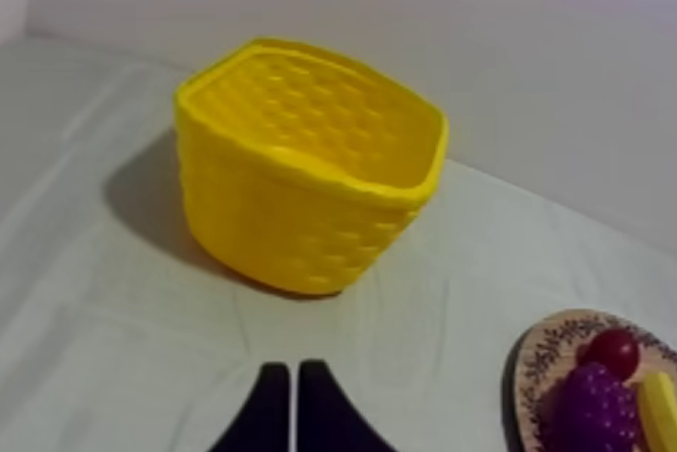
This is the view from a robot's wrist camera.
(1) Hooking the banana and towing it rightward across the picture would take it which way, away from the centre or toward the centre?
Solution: away from the centre
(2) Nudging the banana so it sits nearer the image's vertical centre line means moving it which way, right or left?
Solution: left
